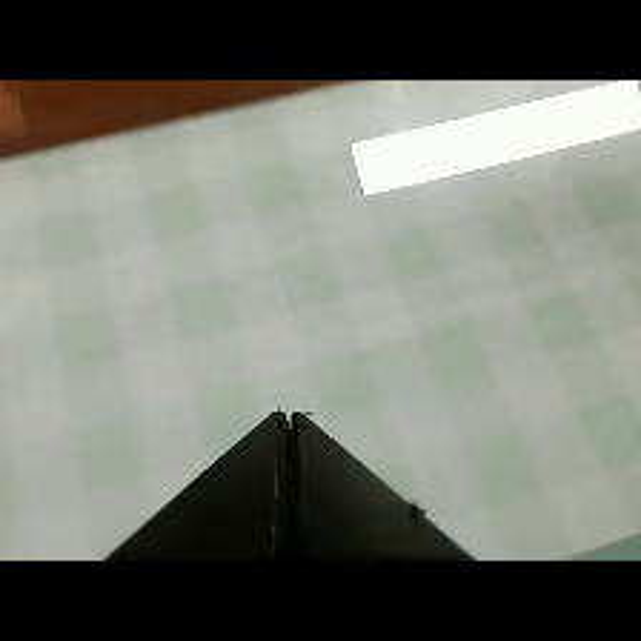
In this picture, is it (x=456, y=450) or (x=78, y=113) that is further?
(x=78, y=113)

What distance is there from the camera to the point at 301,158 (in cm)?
52.5

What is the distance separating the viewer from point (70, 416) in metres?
0.44

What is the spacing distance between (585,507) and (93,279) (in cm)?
35.5

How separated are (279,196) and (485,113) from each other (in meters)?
0.18

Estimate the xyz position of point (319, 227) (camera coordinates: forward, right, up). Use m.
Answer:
(0.501, 0.015, 0.076)

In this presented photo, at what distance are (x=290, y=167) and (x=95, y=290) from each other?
171 millimetres

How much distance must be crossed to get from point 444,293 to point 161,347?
199 millimetres

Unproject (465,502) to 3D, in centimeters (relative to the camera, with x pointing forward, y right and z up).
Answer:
(42.2, 10.2, -10.5)

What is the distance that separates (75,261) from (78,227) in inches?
1.10

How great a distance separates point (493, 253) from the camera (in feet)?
1.63

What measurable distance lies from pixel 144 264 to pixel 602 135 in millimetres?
371

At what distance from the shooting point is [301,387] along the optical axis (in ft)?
1.48

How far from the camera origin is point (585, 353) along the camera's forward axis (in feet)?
1.53

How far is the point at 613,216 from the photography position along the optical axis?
0.51m

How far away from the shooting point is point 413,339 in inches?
18.39

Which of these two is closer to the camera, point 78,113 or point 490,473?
point 490,473

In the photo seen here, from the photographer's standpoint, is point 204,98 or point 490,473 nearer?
point 490,473

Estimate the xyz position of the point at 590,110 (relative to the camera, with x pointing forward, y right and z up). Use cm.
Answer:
(55.7, 23.7, 18.0)

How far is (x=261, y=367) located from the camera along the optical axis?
45.6cm

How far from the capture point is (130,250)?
1.600ft
